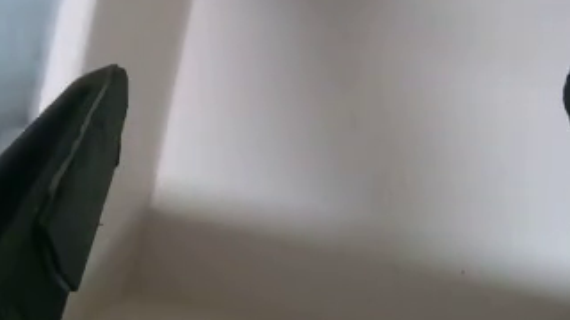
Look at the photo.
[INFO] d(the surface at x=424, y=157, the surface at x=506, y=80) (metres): 0.079
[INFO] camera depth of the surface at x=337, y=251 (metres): 0.408
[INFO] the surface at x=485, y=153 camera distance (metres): 0.399
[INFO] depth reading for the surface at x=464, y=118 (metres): 0.403
